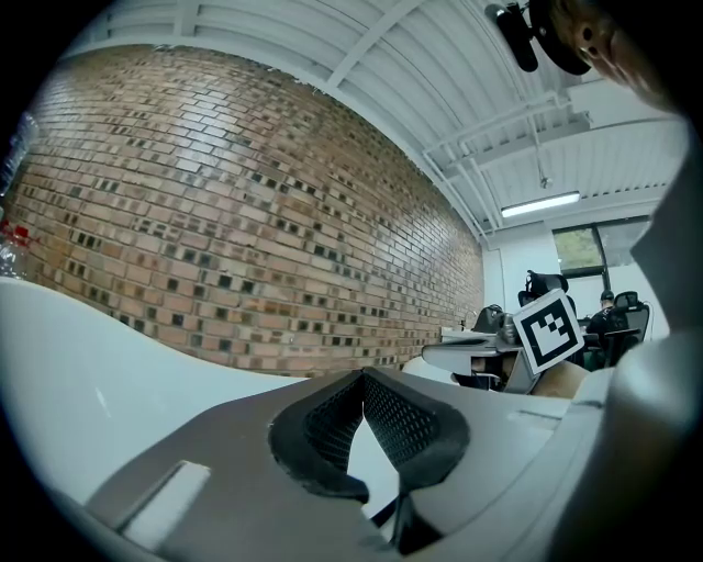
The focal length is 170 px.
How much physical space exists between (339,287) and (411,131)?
1941 millimetres

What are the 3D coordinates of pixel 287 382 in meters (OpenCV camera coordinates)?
(-0.263, 0.403, 0.573)

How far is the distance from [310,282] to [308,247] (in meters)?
0.165

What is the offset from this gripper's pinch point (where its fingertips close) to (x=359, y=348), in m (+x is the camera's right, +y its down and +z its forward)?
(0.026, 0.317, 0.762)

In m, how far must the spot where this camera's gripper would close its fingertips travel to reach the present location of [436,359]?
0.151

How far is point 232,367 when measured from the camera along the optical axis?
51.4 cm

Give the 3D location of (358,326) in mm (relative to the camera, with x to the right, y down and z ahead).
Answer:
(27, 246, 879)

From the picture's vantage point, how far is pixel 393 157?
1250 millimetres

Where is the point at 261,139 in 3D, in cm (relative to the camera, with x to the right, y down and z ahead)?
(-46.3, -71.8, 62.2)

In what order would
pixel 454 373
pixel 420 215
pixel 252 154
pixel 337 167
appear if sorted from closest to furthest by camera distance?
pixel 454 373 < pixel 252 154 < pixel 337 167 < pixel 420 215

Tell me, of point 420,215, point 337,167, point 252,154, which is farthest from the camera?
point 420,215

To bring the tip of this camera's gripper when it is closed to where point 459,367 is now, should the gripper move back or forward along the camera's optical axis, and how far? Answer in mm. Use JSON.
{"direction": "forward", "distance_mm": 64}

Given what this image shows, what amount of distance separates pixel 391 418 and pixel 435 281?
1.524m

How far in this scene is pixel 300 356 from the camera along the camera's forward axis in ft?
2.235

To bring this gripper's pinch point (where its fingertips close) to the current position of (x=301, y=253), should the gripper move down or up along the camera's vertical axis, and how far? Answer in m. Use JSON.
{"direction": "up", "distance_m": 0.182}

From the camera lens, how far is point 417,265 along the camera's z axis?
1264 mm

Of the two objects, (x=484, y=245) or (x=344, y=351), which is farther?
(x=484, y=245)

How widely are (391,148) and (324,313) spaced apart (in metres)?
1.520

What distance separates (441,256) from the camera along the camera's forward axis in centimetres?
152.8

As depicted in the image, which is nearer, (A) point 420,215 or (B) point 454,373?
(B) point 454,373

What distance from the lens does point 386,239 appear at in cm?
106.5

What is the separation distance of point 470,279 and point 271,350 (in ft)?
8.155

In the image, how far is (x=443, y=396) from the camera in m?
0.062

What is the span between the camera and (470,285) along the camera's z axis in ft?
6.696

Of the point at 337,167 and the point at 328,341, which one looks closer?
the point at 328,341

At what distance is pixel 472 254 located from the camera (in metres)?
2.267

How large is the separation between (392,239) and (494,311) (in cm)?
149.4
